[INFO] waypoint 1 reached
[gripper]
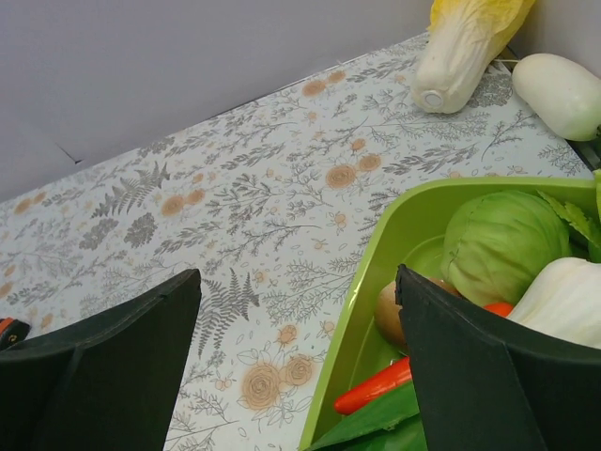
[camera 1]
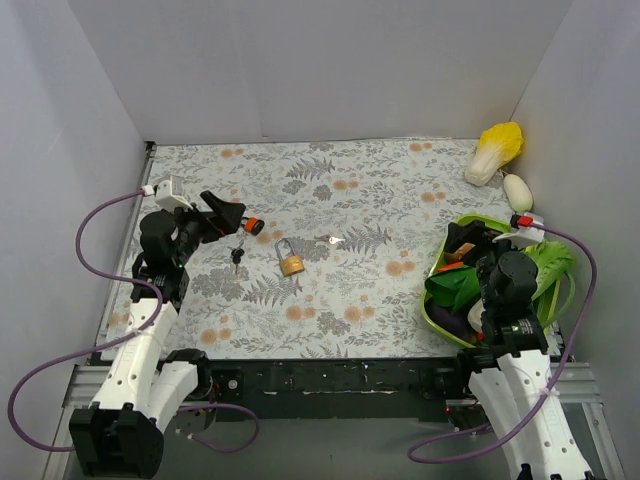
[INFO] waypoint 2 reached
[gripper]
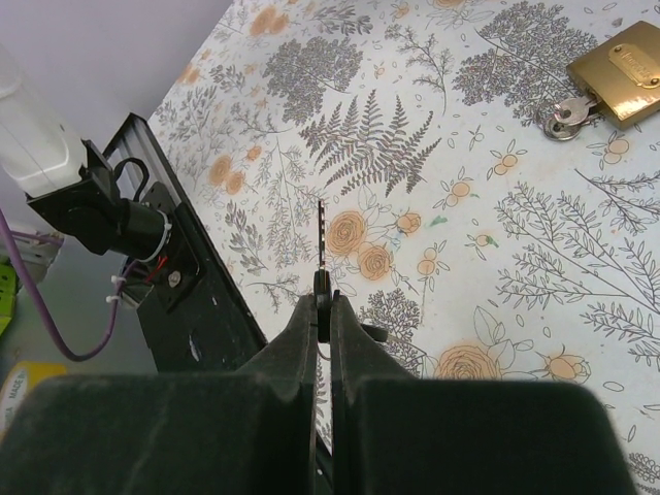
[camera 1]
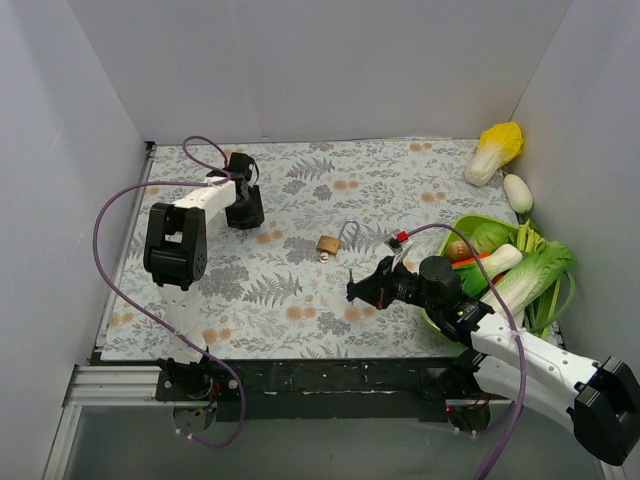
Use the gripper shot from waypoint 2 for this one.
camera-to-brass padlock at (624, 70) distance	23 cm
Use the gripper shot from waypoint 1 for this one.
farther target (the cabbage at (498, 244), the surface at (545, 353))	the cabbage at (498, 244)
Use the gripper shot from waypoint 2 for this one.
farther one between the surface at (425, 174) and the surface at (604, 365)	the surface at (425, 174)
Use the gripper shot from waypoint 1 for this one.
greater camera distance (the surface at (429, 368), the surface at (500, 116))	the surface at (500, 116)
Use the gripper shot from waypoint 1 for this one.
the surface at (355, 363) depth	30 cm
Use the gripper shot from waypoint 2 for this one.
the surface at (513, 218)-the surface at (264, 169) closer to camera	the surface at (513, 218)
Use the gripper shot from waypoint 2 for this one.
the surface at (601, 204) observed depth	23 cm
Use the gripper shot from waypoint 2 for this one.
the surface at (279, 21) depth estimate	51 cm
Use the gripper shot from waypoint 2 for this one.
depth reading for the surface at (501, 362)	24 cm
